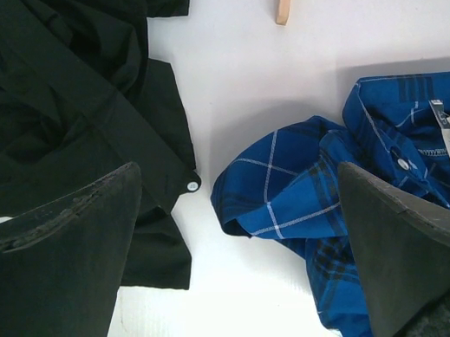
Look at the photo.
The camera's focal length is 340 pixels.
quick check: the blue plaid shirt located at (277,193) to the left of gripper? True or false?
False.
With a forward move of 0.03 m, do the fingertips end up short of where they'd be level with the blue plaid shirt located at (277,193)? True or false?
True.
